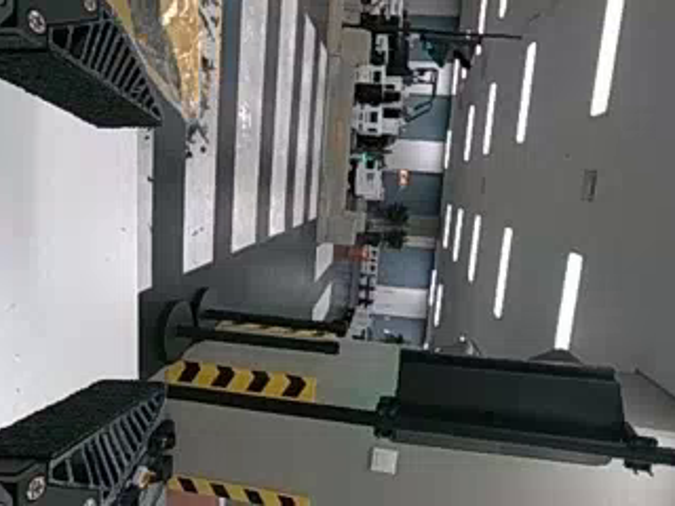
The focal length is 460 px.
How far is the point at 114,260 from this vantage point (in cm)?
59.1

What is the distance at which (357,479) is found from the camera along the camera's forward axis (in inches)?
91.11

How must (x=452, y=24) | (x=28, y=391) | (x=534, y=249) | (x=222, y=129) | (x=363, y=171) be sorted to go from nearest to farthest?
(x=28, y=391)
(x=222, y=129)
(x=534, y=249)
(x=363, y=171)
(x=452, y=24)

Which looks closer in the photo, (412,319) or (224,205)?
(224,205)

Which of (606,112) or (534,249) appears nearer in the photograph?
(606,112)

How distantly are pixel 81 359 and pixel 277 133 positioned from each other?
371.5cm

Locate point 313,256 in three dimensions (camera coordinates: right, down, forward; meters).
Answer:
(-0.351, 0.042, 6.576)

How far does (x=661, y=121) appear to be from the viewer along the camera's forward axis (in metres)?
2.88

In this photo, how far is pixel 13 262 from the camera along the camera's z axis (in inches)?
16.88

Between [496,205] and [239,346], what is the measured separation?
5.50 meters

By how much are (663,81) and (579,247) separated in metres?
1.46

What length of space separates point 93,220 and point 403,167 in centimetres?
1350.0

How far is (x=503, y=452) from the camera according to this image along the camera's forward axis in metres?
1.63

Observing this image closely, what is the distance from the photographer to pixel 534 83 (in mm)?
5675

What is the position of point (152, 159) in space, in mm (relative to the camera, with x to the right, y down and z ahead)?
(-835, -425, 2052)

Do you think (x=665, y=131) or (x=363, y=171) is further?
(x=363, y=171)

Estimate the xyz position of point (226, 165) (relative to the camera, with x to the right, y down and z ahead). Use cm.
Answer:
(-71.7, -56.8, 295.1)

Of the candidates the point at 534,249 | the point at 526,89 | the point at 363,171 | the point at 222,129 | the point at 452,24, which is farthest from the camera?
the point at 452,24

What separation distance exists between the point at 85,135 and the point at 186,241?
2040 millimetres

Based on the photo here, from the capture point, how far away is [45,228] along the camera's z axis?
0.47 meters

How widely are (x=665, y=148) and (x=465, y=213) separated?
7165 millimetres

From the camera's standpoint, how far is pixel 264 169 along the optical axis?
3.78m

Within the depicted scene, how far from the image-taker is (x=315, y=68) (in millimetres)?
5372
